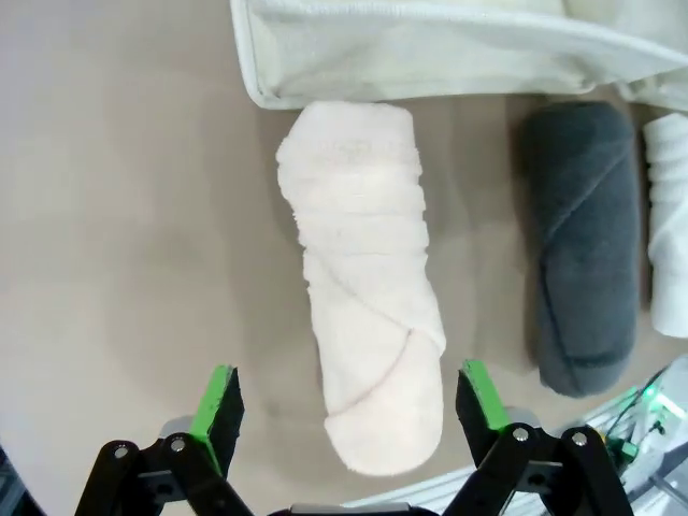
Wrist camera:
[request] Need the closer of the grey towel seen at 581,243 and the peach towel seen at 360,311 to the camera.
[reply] peach towel
